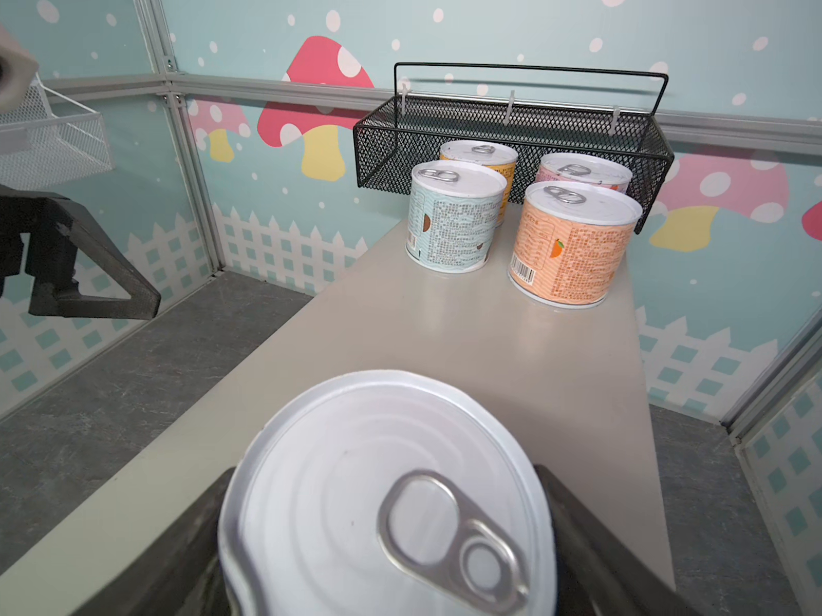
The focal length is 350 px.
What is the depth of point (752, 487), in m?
0.552
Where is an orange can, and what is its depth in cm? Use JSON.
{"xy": [578, 219], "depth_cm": 21.6}
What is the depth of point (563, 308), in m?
0.249
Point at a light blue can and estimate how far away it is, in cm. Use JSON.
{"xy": [455, 195], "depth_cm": 24.6}
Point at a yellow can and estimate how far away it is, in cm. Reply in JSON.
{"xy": [496, 157], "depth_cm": 32.9}
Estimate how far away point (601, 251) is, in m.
0.224
